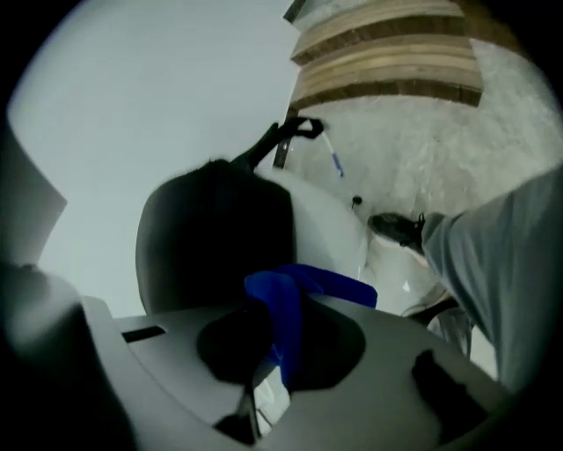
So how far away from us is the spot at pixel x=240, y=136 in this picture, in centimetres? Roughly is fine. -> 67
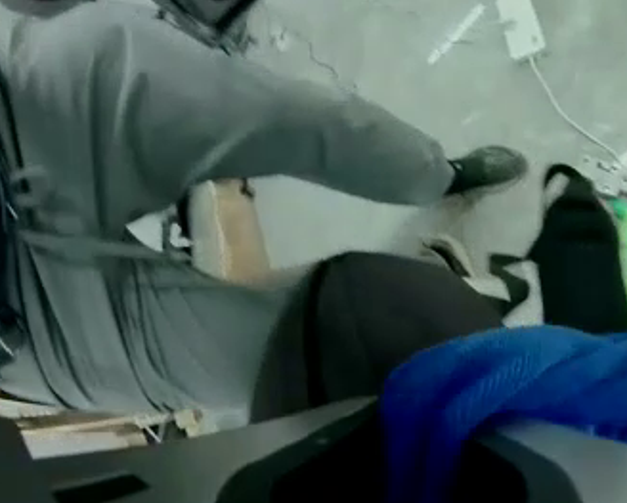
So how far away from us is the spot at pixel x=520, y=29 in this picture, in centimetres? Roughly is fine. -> 47
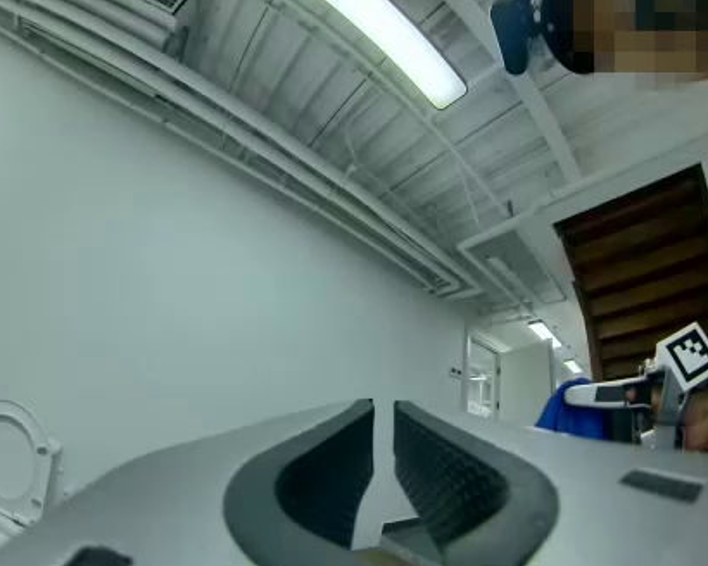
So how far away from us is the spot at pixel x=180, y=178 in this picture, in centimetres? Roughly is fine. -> 149
